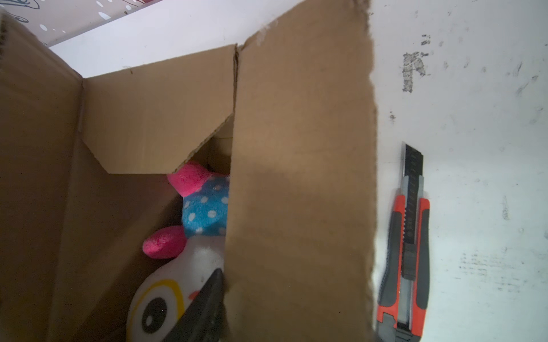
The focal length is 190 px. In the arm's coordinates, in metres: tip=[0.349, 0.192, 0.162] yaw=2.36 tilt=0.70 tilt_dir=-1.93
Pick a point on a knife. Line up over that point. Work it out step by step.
Knife: pixel (406, 251)
Going straight down, the gripper lands at: (310, 231)
Offset right in the picture ≈ 0.095 m
Offset up in the picture ≈ -0.011 m
Picture right, in the arm's axes = (cos(yaw), sin(yaw)) = (cos(2.36), sin(2.36)) = (-0.710, 0.704)
Picture up, in the arm's axes = (-sin(yaw), cos(yaw)) = (-0.704, -0.710)
Move = offset right × picture right + offset up × picture up = 0.095 × (-0.710, 0.704) + (-0.011) × (-0.704, -0.710) = (-0.060, 0.075) m
Goal = tip + move = (0.349, 0.192) + (-0.060, 0.075) = (0.289, 0.267) m
Length of the move = √((-0.060)² + 0.075²) = 0.096 m
Lined up already (within 0.02 m)? 0.096 ≥ 0.02, so no
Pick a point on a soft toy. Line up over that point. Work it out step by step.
Soft toy: pixel (204, 210)
Going straight down, the gripper lands at: (310, 231)
Offset right in the picture ≈ -0.088 m
Offset up in the picture ≈ 0.026 m
Picture right, in the arm's axes = (cos(yaw), sin(yaw)) = (cos(2.36), sin(2.36)) = (-0.710, 0.704)
Picture up, in the arm's axes = (-sin(yaw), cos(yaw)) = (-0.704, -0.710)
Move = offset right × picture right + offset up × picture up = -0.088 × (-0.710, 0.704) + 0.026 × (-0.704, -0.710) = (0.044, -0.080) m
Goal = tip + move = (0.349, 0.192) + (0.044, -0.080) = (0.393, 0.112) m
Length of the move = √(0.044² + (-0.080)²) = 0.091 m
Lined up already (within 0.02 m)? 0.091 ≥ 0.02, so no
